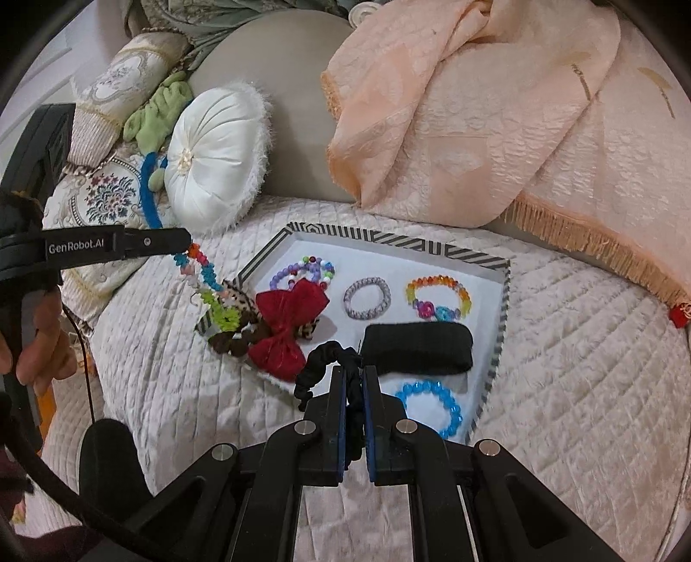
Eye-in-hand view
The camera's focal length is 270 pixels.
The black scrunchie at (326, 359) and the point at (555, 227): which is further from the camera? That's the point at (555, 227).
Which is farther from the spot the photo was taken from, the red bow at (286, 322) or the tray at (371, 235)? The tray is farther.
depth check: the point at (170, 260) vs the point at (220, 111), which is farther The point at (170, 260), by depth.
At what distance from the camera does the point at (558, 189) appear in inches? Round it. Estimated at 9 inches.
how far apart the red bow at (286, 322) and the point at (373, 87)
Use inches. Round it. Around 14 inches, point to point.
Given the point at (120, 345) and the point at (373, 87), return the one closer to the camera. That's the point at (373, 87).
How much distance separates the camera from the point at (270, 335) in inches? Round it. I'd estimate 12 inches.
